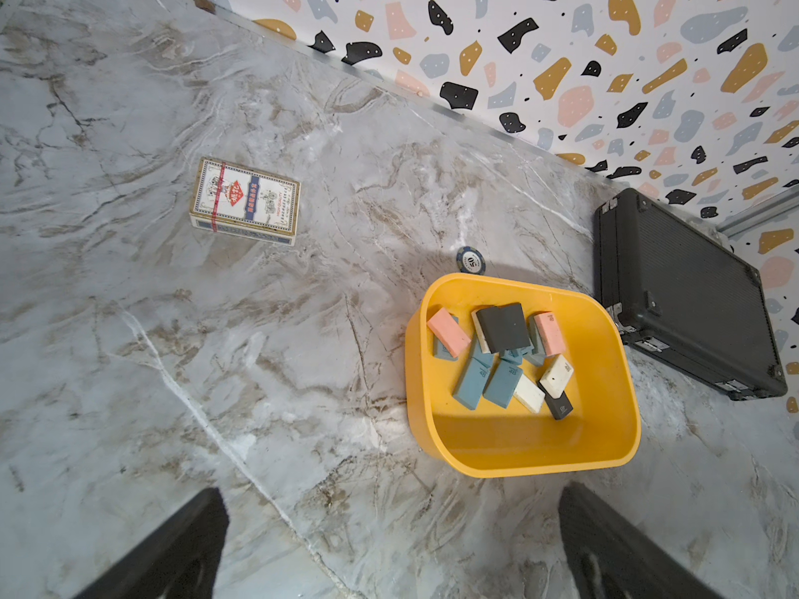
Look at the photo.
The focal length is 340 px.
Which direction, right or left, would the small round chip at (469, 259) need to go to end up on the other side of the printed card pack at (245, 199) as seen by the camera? Left
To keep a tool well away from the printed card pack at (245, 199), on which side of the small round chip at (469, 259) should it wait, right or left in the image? Right
